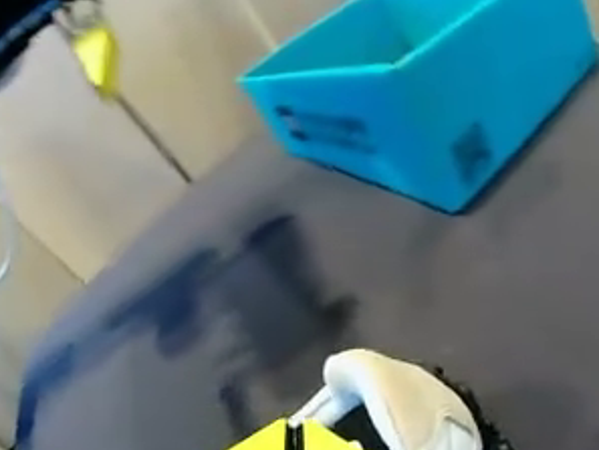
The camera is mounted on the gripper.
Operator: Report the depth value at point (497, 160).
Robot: Estimated at 35.0 cm.
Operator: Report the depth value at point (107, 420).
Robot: Estimated at 41.2 cm.
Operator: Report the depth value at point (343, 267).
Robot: Estimated at 38.4 cm.
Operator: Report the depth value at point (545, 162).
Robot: Estimated at 33.1 cm.
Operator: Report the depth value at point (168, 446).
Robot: Estimated at 33.1 cm.
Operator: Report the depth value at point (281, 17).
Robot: Estimated at 165.9 cm.
